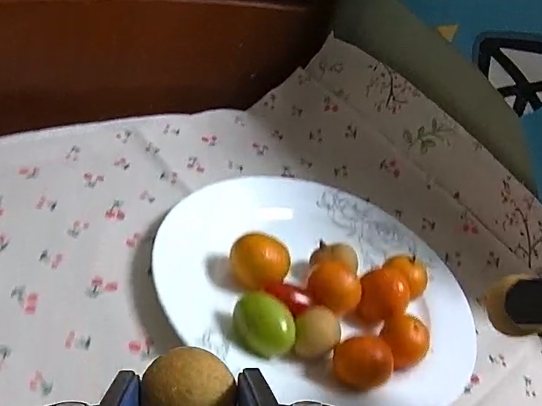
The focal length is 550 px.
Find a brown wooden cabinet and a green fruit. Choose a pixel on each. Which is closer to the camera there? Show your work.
Brown wooden cabinet: at (47, 39), depth ≈ 37.6 cm
Green fruit: at (264, 322), depth ≈ 26.5 cm
Depths: 26.5 < 37.6
Answer: green fruit
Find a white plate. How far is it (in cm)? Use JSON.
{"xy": [193, 230], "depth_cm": 33.0}
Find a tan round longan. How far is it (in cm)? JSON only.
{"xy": [189, 391], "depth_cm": 13.9}
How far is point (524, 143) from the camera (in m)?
0.322
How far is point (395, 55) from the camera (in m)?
0.417
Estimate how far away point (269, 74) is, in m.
0.482
